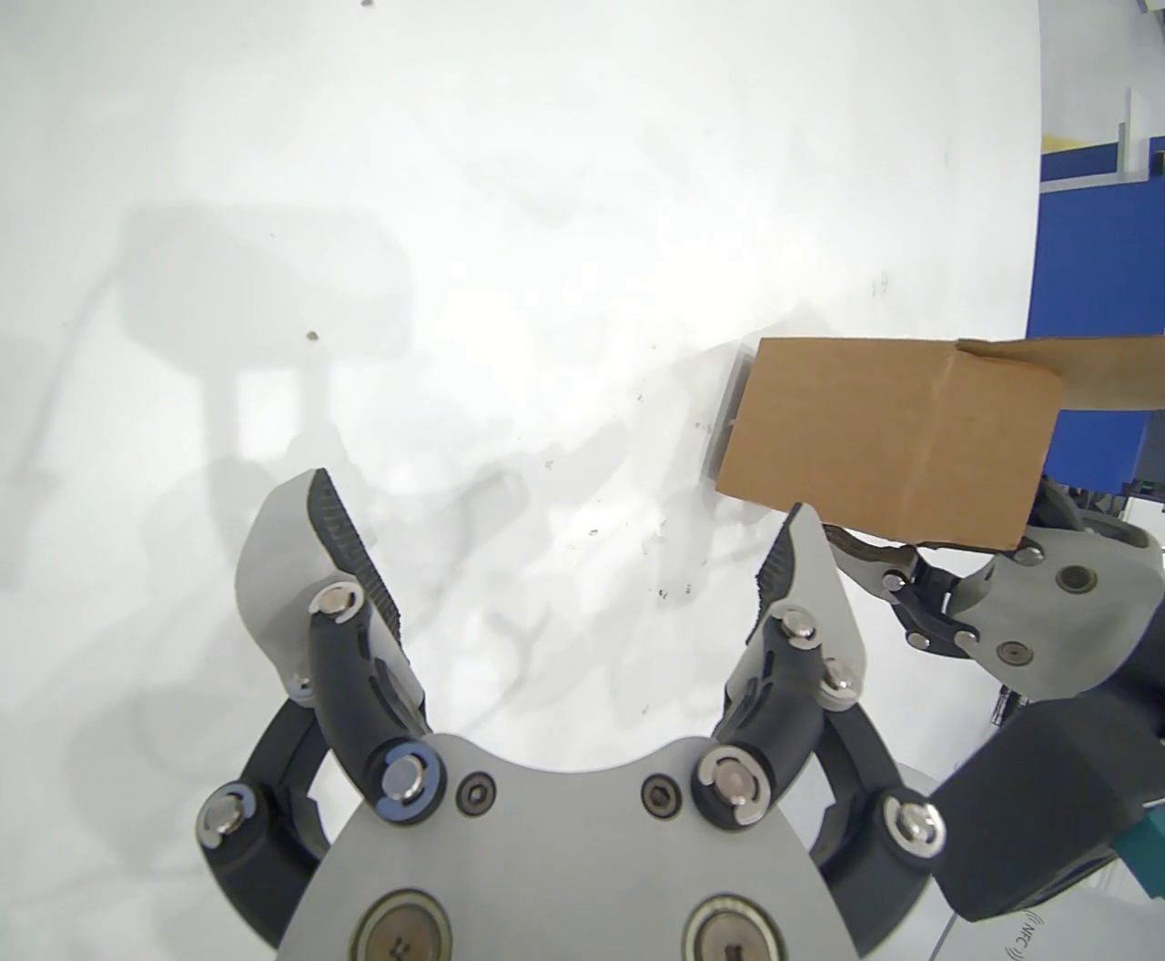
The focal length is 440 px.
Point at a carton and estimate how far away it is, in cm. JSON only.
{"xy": [883, 438], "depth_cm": 17.0}
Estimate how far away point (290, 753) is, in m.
0.077
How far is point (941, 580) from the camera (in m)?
0.190
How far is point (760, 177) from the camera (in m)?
0.203
